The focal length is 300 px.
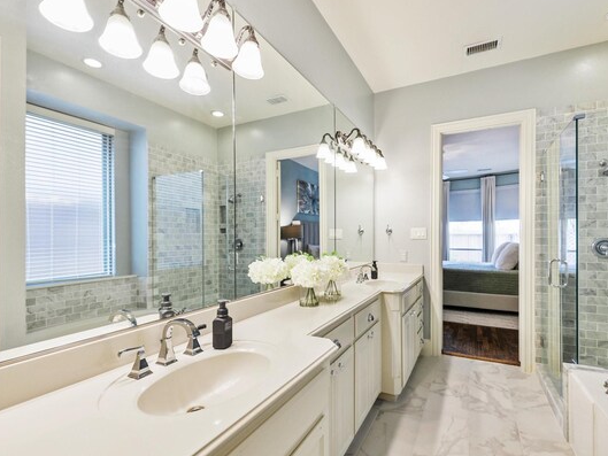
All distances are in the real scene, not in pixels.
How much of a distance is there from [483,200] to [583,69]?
15.7 feet

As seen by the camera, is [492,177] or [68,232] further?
[492,177]

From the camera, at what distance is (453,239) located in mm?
7148

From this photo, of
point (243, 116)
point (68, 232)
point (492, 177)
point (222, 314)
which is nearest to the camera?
point (68, 232)

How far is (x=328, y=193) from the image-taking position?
2.40 meters

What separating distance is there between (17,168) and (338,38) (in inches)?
92.9

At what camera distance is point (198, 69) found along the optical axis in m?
1.31

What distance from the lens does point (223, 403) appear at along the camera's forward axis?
0.70 metres

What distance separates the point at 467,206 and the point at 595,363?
5.48m

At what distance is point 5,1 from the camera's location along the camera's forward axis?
0.79m

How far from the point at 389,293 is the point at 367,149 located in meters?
1.37

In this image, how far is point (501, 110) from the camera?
8.68 ft

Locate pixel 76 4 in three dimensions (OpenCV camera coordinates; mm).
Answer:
(-644, -638, 909)

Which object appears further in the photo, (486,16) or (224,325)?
(486,16)

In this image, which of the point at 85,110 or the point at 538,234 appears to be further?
the point at 538,234

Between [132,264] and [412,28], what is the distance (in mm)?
2486

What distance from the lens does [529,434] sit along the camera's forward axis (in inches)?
66.2

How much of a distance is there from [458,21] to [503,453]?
2840 millimetres

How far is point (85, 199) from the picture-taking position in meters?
0.93

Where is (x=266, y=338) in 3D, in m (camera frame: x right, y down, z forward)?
(-0.14, 0.43, 1.16)

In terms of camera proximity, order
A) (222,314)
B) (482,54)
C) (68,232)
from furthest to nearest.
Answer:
(482,54)
(222,314)
(68,232)

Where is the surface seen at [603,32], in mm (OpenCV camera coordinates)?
(2315, -1503, 2201)

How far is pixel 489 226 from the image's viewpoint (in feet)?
21.7
